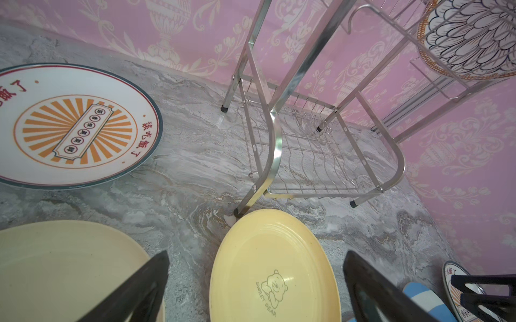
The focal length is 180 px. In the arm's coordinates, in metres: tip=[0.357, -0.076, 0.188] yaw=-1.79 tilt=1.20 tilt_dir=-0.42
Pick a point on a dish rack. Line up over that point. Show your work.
Dish rack: pixel (293, 131)
Going straight down, the gripper lands at: (188, 291)
Offset right in the picture: about 0.200 m
Offset up in the picture: about 0.353 m
Picture right, in the arm's axes = (cos(yaw), sin(yaw)) = (cos(-1.79), sin(-1.79)) = (-0.217, -0.976)
Picture up, in the arm's axes = (-sin(yaw), cos(yaw)) = (0.976, -0.217)
Move = offset right * picture right + offset up * picture up = 0.200 * (-0.217, -0.976) + 0.353 * (0.976, -0.217) = (0.301, -0.272) m
Target = tip + move = (0.357, -0.076) + (0.301, -0.272) = (0.658, -0.348) m
Distance to move = sqrt(0.301^2 + (-0.272)^2) = 0.406 m
Lined up already (within 0.02 m)? 0.406 >= 0.02, so no
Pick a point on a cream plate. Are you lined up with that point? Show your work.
Cream plate: pixel (273, 281)
Going straight down, the gripper lands at: (188, 291)
Offset right in the picture: about 0.117 m
Offset up in the picture: about 0.016 m
Picture right, in the arm's axes = (cos(yaw), sin(yaw)) = (cos(-1.79), sin(-1.79)) = (-0.217, -0.976)
Picture up, in the arm's axes = (-sin(yaw), cos(yaw)) = (0.976, -0.217)
Move = offset right * picture right + offset up * picture up = 0.117 * (-0.217, -0.976) + 0.016 * (0.976, -0.217) = (-0.010, -0.118) m
Target = tip + move = (0.357, -0.076) + (-0.010, -0.118) = (0.347, -0.194) m
Distance to move = sqrt((-0.010)^2 + (-0.118)^2) = 0.118 m
Lined up (within 0.02 m)? 0.118 >= 0.02, so no
